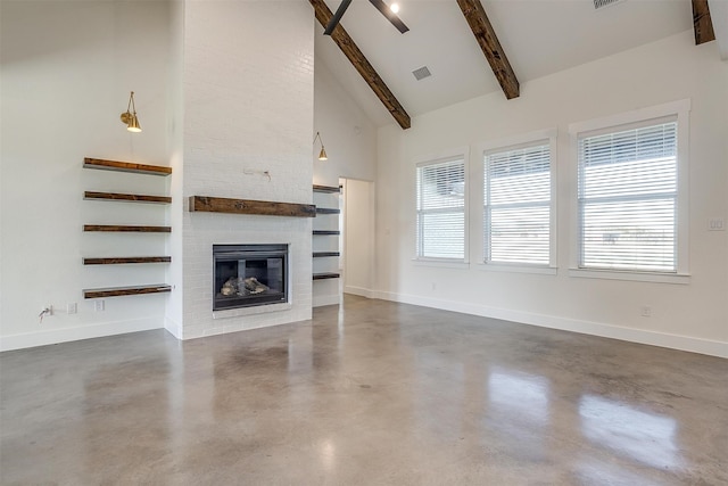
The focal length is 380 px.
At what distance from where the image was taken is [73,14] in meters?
4.34

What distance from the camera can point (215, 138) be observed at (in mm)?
4660

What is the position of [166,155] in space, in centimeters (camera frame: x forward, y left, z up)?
(496, 254, 113)

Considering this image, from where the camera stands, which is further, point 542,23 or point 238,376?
point 542,23

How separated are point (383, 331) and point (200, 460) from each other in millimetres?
3032

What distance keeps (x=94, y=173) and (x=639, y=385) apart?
5925mm

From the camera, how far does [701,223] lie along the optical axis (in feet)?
13.2

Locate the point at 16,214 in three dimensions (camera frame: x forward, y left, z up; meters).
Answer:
(4.06, 3.66, 0.30)

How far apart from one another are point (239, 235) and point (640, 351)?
15.6 ft

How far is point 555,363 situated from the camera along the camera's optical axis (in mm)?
3693

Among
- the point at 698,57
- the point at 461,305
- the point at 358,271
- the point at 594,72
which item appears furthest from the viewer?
the point at 358,271

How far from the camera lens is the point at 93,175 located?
4.50 metres

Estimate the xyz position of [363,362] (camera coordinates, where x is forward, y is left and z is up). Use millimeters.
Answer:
(3674, 5, -1140)

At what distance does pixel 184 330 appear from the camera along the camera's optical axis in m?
4.46

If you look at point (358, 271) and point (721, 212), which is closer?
point (721, 212)

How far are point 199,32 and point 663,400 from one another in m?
5.78

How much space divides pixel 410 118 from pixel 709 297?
4938mm

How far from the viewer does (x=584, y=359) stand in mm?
3826

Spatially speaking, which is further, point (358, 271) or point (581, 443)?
point (358, 271)

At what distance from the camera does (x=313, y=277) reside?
251 inches

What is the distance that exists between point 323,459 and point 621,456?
164cm

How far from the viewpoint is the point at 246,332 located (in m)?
4.81

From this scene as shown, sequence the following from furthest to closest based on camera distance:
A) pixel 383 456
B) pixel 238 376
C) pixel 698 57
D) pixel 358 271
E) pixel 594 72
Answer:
pixel 358 271 > pixel 594 72 > pixel 698 57 > pixel 238 376 > pixel 383 456
